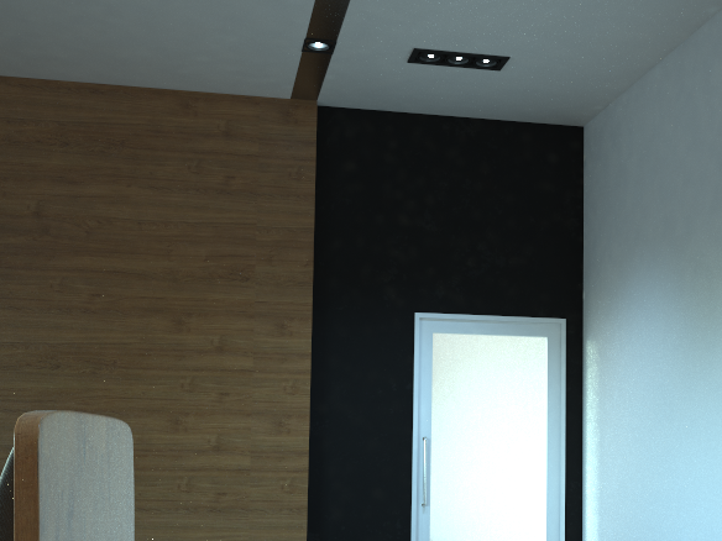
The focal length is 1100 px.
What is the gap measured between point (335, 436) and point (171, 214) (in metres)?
2.01

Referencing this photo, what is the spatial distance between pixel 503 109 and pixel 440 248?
1.16 metres

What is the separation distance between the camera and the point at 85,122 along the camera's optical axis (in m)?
8.09

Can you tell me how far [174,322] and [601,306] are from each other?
3.13m

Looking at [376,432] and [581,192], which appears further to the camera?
[581,192]

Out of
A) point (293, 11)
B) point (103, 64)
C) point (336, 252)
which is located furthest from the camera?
point (336, 252)

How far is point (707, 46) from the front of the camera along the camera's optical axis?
6.59 m

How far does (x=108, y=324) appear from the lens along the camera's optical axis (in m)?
7.88

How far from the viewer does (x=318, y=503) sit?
7976 millimetres

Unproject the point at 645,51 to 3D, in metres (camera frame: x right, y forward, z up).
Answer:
(1.85, 7.13, 1.42)

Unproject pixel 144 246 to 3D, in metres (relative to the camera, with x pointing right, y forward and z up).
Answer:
(-1.55, 8.01, 0.16)

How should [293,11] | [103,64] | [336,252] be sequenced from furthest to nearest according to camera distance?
[336,252] → [103,64] → [293,11]

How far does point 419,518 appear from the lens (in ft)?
26.4

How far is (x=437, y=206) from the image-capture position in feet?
27.8

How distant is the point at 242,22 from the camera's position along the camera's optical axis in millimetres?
6930

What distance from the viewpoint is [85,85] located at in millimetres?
8134

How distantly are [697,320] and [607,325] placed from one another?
1507 millimetres

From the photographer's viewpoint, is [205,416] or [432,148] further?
[432,148]

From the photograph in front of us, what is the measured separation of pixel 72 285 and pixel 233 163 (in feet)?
4.75

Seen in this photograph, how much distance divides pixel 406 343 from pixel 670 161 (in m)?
2.42

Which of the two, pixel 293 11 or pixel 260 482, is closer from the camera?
pixel 293 11

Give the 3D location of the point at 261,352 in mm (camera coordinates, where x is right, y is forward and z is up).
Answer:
(-720, 8000, -600)

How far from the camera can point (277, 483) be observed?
7859 mm
